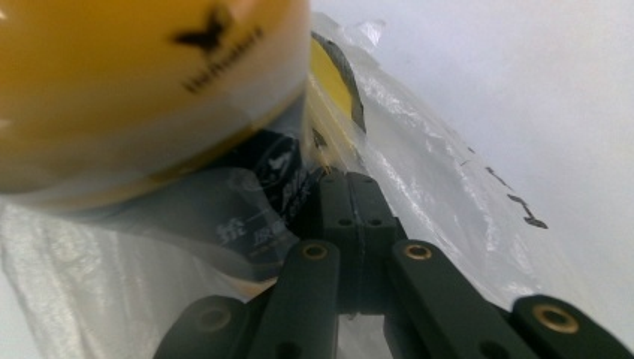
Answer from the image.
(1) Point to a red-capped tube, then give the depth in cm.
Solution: No red-capped tube in view.
